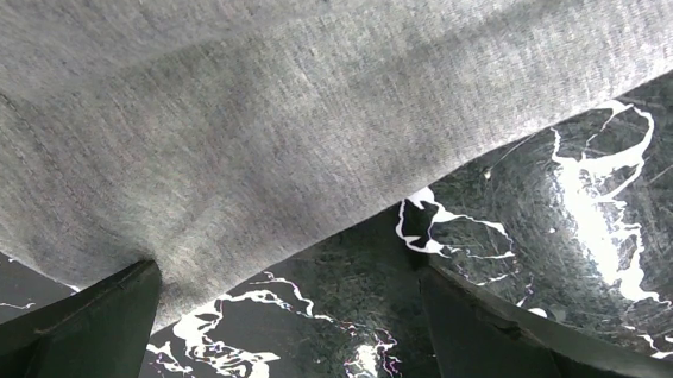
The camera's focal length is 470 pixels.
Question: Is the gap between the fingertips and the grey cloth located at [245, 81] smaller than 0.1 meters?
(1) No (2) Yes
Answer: 2

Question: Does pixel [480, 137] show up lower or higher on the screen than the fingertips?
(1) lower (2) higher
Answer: 2

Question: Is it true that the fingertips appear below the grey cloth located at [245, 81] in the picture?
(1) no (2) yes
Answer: 2

